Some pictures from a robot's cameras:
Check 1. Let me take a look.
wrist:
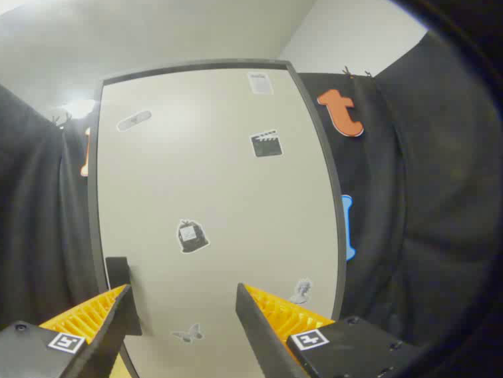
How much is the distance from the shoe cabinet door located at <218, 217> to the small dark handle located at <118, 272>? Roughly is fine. 15 centimetres
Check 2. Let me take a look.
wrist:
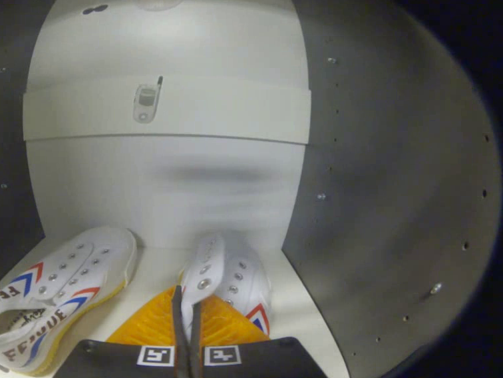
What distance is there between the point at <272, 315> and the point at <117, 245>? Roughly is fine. 18 centimetres
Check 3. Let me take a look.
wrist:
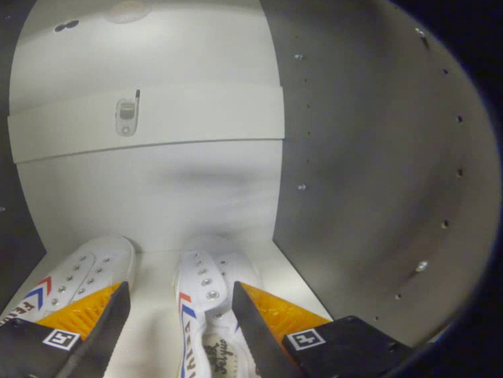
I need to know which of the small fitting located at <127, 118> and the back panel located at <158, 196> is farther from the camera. The back panel
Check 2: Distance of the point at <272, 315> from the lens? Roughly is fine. 17 centimetres
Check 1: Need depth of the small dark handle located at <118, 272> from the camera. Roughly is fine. 22 centimetres
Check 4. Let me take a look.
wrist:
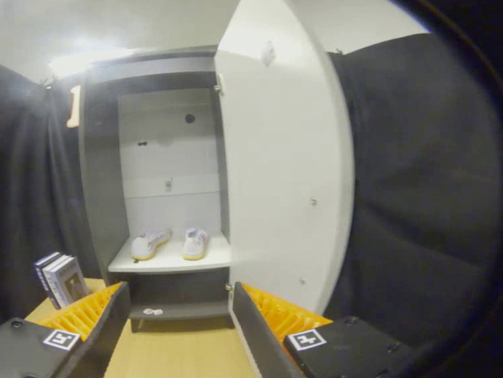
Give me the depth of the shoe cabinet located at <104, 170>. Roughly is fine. 51 centimetres
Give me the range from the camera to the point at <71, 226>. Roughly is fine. 74 centimetres
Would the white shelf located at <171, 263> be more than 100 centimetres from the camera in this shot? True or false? False
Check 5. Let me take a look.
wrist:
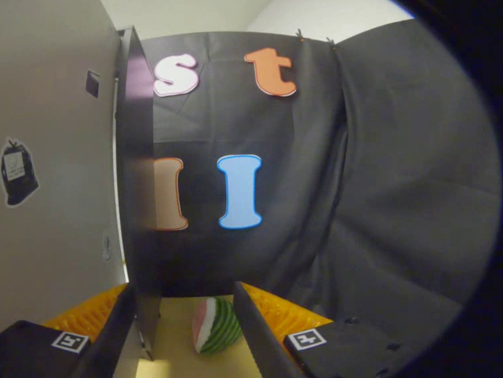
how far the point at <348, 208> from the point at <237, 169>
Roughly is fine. 49 centimetres
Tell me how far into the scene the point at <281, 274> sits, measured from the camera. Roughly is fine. 91 centimetres
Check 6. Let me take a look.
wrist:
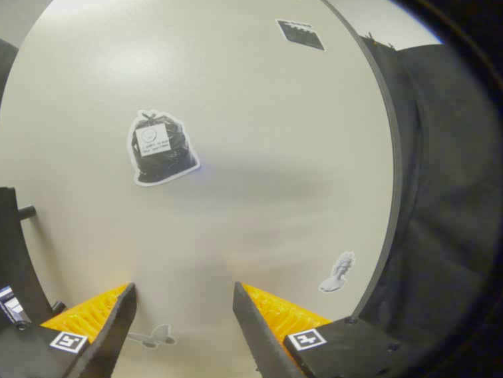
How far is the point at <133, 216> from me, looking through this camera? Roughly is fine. 12 centimetres
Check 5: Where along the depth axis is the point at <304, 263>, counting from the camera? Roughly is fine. 92 centimetres
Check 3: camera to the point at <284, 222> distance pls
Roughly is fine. 27 centimetres
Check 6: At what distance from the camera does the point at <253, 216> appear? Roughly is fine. 15 centimetres
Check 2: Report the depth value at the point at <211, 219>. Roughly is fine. 25 centimetres
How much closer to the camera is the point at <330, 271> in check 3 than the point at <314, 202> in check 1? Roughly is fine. 12 centimetres
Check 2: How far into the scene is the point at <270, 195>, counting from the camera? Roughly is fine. 26 centimetres
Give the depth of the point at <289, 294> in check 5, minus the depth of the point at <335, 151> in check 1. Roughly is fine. 35 centimetres
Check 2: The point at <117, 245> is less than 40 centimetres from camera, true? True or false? True
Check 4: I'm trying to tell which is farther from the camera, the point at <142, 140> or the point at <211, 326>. The point at <142, 140>
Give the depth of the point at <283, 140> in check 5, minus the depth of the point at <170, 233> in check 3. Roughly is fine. 57 centimetres
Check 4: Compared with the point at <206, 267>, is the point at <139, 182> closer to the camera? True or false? False
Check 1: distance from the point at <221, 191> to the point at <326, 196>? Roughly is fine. 15 centimetres
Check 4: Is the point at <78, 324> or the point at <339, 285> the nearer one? The point at <78, 324>
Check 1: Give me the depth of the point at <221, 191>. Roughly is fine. 28 centimetres
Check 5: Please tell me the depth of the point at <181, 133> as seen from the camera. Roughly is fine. 74 centimetres
